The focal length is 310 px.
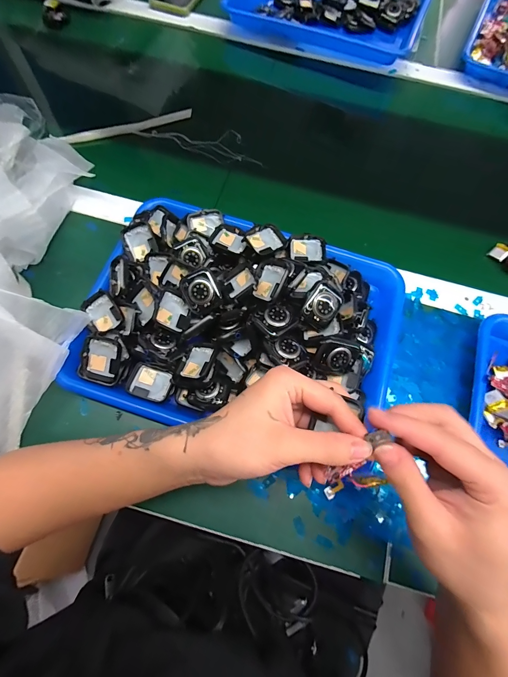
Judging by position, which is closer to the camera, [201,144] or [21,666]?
[21,666]

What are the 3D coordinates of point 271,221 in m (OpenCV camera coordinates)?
(0.030, -0.201, 0.534)

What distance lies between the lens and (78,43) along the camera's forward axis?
0.572 metres

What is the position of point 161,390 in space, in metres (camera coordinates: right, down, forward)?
(-0.095, 0.053, 0.320)

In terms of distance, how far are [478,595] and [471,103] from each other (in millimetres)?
704

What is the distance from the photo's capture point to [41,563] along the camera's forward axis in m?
0.743

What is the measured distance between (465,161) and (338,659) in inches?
32.01

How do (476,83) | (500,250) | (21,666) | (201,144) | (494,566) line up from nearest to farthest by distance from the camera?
(494,566)
(21,666)
(500,250)
(201,144)
(476,83)

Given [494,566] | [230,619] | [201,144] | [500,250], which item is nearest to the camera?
[494,566]

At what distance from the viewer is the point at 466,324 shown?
1.243ft

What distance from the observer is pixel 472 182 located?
0.590 meters

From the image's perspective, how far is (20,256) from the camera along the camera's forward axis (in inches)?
14.46

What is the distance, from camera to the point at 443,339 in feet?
1.223

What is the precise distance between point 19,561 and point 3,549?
66.8 cm

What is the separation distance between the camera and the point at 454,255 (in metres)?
0.447

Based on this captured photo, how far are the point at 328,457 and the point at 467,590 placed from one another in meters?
0.109

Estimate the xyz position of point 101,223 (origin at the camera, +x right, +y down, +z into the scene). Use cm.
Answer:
(-19.7, -14.8, 40.3)

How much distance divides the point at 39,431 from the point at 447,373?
0.439m

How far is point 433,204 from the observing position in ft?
2.103

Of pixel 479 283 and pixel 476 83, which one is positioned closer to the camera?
pixel 479 283

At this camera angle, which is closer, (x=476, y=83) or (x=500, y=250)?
(x=500, y=250)

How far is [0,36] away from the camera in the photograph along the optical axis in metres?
0.659

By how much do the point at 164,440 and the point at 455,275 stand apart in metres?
0.450
